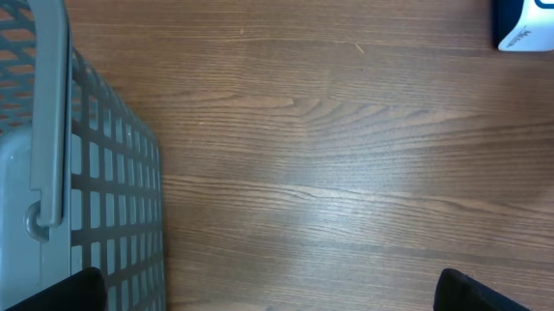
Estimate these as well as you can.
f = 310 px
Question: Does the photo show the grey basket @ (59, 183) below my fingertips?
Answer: No.

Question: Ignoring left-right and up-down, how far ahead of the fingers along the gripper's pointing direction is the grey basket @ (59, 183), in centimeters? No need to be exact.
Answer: ~7 cm.

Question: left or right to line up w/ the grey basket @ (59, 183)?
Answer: Left.

